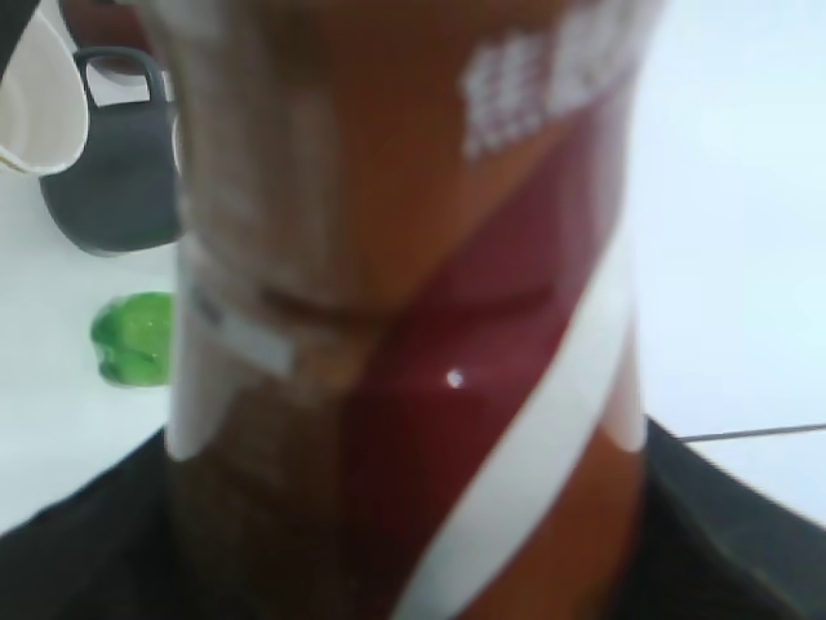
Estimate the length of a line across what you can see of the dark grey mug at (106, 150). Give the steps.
Real size ≈ 12.1 cm
Edges: (100, 48), (112, 253)
Size in the image = √((112 - 100)² + (253 - 48)²) = 205 px
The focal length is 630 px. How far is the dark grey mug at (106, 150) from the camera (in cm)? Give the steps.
Depth = focal length · real size / size in the image = 630 · 12.1 / 205 = 37.2 cm
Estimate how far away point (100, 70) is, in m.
0.414
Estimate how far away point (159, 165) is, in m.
0.346
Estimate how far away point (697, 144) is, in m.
0.508
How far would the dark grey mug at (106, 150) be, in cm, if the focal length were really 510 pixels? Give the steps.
Depth = focal length · real size / size in the image = 510 · 12.1 / 205 = 30.1 cm
